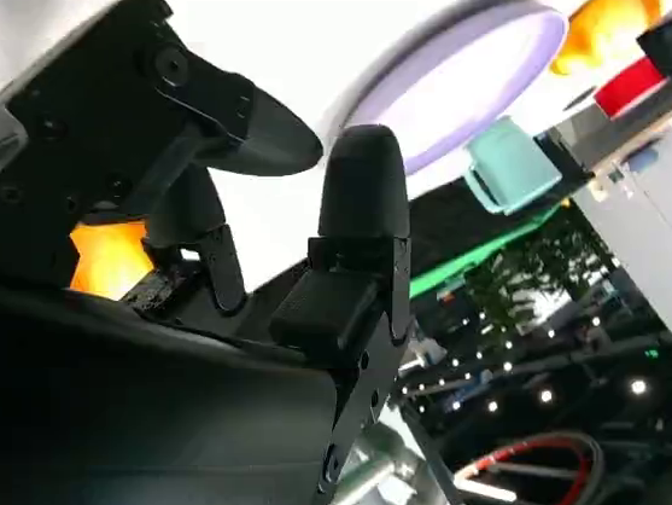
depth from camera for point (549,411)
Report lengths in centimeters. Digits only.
479.2

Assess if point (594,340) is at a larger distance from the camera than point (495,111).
yes

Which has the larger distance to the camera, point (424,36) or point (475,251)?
point (475,251)

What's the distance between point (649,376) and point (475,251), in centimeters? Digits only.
427.1

